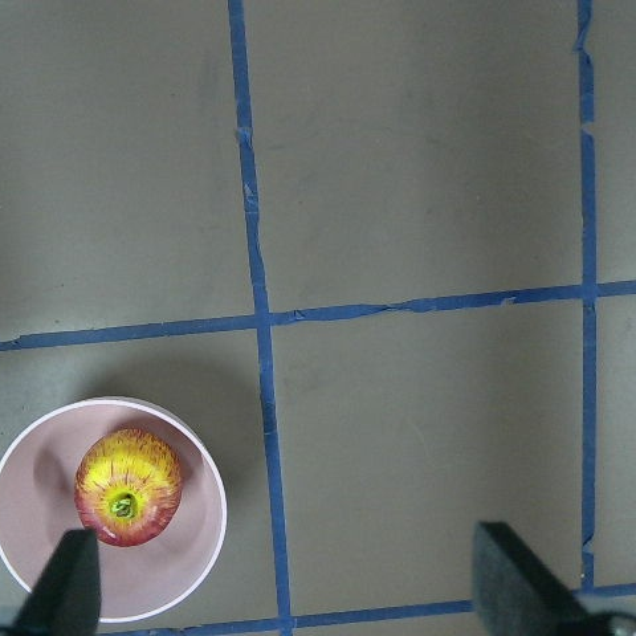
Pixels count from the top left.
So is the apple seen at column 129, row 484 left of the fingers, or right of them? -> Left
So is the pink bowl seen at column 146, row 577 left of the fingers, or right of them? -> Left
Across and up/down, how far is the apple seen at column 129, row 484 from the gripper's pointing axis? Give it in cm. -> Left: 8.0 centimeters and down: 6.7 centimeters
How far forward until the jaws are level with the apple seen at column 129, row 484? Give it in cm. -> About 22.2 centimeters
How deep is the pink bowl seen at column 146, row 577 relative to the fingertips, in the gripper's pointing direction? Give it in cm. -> About 26.0 centimeters
